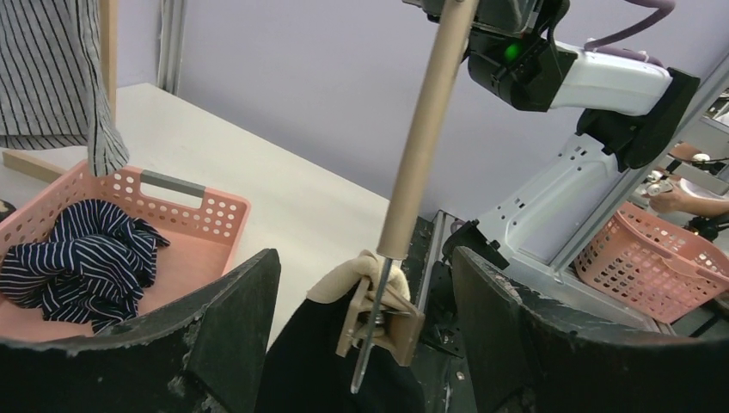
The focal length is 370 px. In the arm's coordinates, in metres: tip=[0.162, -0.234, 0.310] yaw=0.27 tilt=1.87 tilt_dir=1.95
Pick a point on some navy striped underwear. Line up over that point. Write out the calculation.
Navy striped underwear: at (77, 262)
Where the gripper would land: below the image
Gap right in the image ~ -0.211 m
Gap up in the image ~ 0.145 m
Image right, in the arm's axes = (cos(yaw), sin(yaw)) = (cos(0.27), sin(0.27)) = (0.964, 0.267)
Image up, in the arm's axes = (-sin(yaw), cos(yaw)) = (-0.267, 0.964)
Move = gap right * image right + gap up * image up = -0.211 * (0.964, 0.267) + 0.145 * (-0.267, 0.964) = (-0.242, 0.083) m
Target = tip + move = (0.162, -0.234) + (-0.242, 0.083) = (-0.080, -0.151) m
Distance to move = sqrt((-0.242)**2 + 0.083**2) = 0.256 m
Lined up to begin with (within 0.02 m)? 0.256 >= 0.02, so no
